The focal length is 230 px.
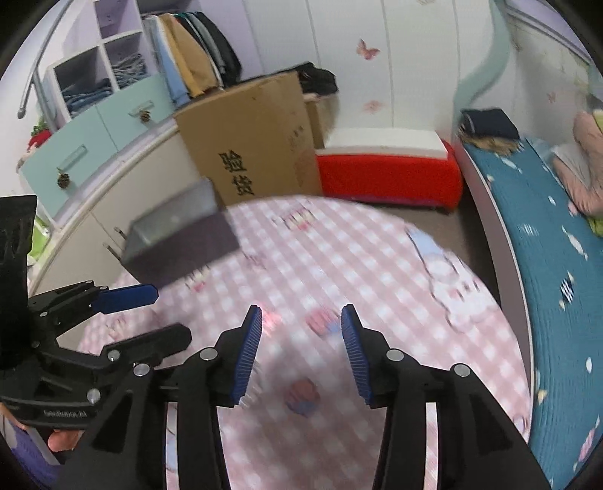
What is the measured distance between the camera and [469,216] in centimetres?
110.1

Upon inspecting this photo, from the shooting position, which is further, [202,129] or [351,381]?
[202,129]

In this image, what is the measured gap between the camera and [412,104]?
1035 millimetres

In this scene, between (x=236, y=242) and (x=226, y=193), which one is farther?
(x=226, y=193)

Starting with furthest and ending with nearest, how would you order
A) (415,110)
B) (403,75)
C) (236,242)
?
1. (415,110)
2. (403,75)
3. (236,242)

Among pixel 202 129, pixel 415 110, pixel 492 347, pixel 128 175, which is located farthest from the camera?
pixel 415 110

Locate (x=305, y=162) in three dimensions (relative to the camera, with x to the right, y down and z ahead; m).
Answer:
(0.010, -0.384, 0.946)

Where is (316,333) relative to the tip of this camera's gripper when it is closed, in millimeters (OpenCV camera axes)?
(10, 33, 64)

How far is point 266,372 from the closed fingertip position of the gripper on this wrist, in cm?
8.7

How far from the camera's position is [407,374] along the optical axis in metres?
0.065

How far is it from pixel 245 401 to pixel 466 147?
1.316 meters

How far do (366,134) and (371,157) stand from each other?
0.219m

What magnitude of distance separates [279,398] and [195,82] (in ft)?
3.793

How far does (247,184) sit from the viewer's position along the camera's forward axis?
92.7cm

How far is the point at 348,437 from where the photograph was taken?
0.129 meters

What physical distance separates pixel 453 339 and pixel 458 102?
1.386m

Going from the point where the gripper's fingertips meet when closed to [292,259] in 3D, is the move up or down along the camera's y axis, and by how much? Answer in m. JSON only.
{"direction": "up", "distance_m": 0.029}

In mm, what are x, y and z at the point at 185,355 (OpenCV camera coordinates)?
(-118, 104, 199)

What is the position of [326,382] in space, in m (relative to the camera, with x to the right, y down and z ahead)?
(0.019, 0.102, 0.162)

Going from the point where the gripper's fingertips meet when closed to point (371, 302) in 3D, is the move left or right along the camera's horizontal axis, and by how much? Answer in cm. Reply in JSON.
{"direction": "right", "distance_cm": 6.0}

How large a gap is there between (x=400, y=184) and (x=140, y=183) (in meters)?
1.182

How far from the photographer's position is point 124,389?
0.164 ft

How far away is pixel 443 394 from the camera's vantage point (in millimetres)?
60

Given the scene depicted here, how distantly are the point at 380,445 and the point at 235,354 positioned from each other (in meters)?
0.135

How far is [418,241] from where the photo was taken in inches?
9.06

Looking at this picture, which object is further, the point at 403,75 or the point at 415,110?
the point at 415,110

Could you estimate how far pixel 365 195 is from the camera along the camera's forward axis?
122.2 cm
